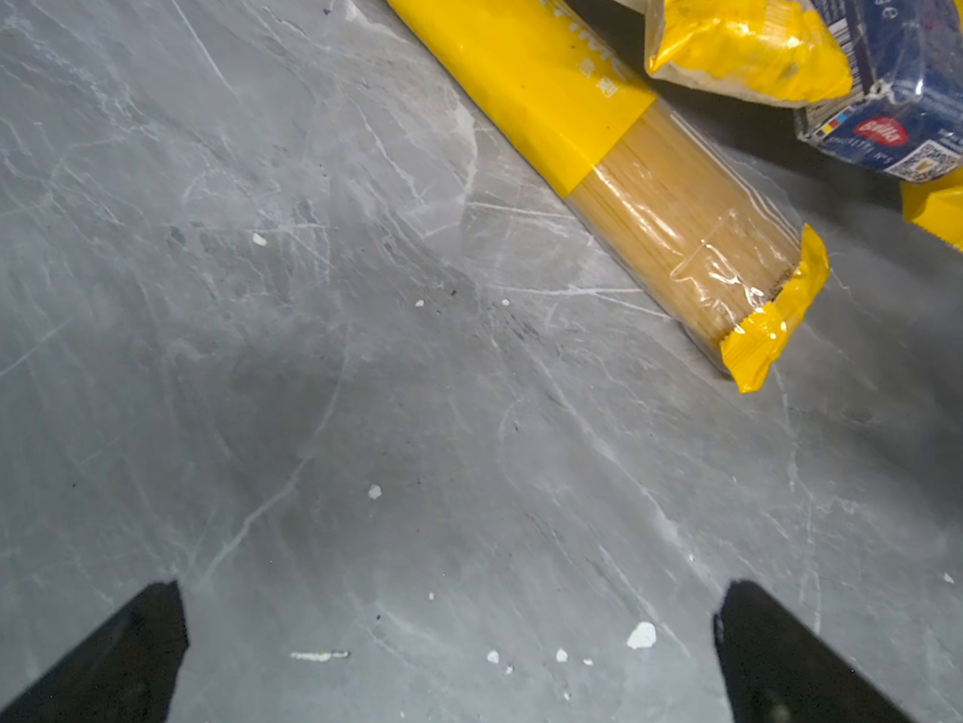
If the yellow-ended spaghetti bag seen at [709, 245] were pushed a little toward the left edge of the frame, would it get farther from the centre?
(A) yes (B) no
B
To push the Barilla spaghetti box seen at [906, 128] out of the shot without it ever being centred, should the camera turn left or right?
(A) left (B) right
A
